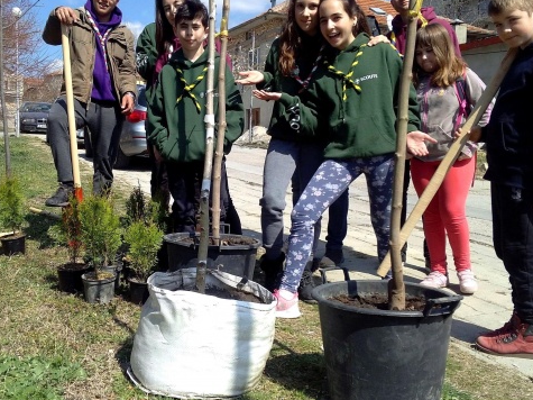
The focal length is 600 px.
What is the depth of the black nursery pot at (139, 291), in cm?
359.8
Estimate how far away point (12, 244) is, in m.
4.674
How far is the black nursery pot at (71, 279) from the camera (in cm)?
377.3
